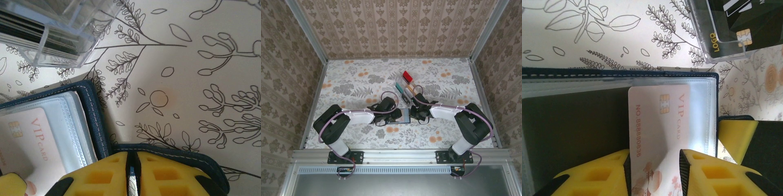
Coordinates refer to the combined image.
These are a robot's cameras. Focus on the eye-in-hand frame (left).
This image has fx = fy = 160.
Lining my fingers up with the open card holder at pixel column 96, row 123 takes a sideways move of 2 cm to the left.
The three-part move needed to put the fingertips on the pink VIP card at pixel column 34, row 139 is 7 cm to the left, 0 cm up and 2 cm forward.
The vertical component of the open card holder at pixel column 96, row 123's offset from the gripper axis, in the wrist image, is 2 cm up.
